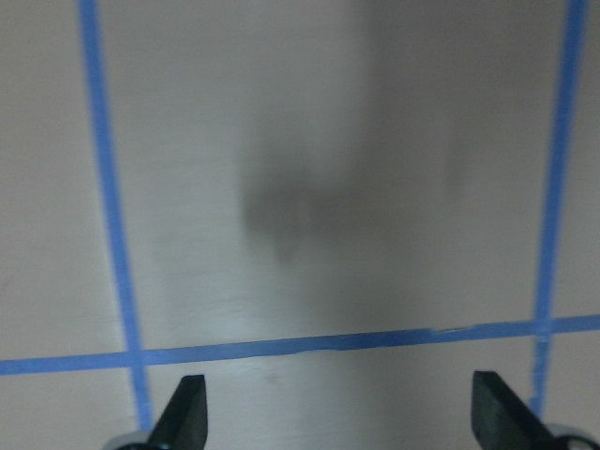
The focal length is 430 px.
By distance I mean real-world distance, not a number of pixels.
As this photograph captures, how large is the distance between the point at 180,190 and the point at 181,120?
0.120ft

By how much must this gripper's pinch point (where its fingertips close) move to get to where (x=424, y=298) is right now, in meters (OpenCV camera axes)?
(0.057, -0.017, 0.087)

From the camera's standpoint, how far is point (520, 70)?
8.52 inches

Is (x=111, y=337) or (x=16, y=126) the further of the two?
(x=111, y=337)

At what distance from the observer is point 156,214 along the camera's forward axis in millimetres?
236

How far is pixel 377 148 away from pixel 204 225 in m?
0.10

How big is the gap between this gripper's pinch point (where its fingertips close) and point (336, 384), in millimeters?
109

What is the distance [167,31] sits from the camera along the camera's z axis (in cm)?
21.3

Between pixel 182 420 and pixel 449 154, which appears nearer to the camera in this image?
pixel 182 420

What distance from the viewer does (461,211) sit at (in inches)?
9.24

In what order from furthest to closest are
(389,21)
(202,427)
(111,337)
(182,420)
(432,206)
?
(111,337), (432,206), (389,21), (202,427), (182,420)

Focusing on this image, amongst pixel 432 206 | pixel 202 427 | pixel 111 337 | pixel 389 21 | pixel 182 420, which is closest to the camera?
pixel 182 420

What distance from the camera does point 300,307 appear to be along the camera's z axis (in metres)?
0.25

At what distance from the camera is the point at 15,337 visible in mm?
255

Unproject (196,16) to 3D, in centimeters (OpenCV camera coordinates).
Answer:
(-5.1, -10.2, 21.1)

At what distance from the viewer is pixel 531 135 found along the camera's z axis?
22.4 cm

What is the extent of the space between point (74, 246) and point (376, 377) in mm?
189

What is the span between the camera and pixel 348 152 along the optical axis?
0.745 ft

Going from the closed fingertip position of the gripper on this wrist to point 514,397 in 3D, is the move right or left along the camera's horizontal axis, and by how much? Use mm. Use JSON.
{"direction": "right", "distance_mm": 48}

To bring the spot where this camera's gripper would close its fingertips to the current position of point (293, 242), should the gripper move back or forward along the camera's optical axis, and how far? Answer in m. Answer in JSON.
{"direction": "forward", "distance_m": 0.079}

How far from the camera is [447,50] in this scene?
0.21m

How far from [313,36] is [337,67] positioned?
0.061ft

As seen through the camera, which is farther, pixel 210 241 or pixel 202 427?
pixel 210 241

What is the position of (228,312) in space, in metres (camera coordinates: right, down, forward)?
(-0.043, 0.049, 0.250)

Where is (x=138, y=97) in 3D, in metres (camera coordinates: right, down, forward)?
(-0.083, -0.065, 0.221)

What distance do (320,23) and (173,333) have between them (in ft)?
0.61

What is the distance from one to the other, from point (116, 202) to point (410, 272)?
16.5 cm
